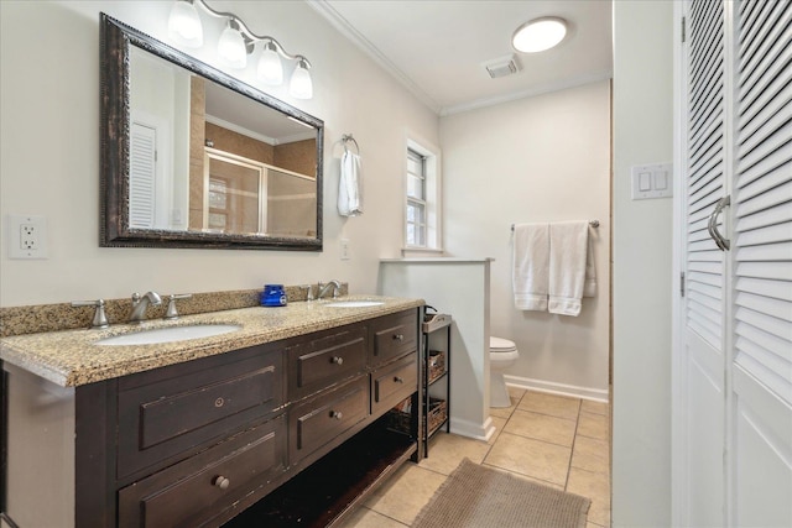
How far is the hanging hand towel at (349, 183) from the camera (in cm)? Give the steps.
Edges: (349, 149), (349, 216)
Actual size ≈ 39.6 cm
Size in the image = 216 - 149 = 67 px
Focal length ≈ 370 px
Distance from the camera = focal length × actual size / size in the image = 370 × 39.6 / 67 = 218.7 cm
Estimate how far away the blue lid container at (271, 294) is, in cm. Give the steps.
Edges: (259, 296), (286, 296)
Actual size ≈ 12.3 cm
Size in the image = 286 - 259 = 27 px
Distance from the camera = focal length × actual size / size in the image = 370 × 12.3 / 27 = 168.6 cm
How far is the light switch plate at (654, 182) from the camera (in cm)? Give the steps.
Edges: (631, 182), (672, 182)
Actual size ≈ 13.1 cm
Size in the image = 672 - 631 = 41 px
Distance from the camera = focal length × actual size / size in the image = 370 × 13.1 / 41 = 118.2 cm
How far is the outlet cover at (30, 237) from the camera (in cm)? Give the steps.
Edges: (26, 215), (26, 259)
Actual size ≈ 12.6 cm
Size in the image = 259 - 215 = 44 px
Distance from the camera = focal length × actual size / size in the image = 370 × 12.6 / 44 = 106.0 cm
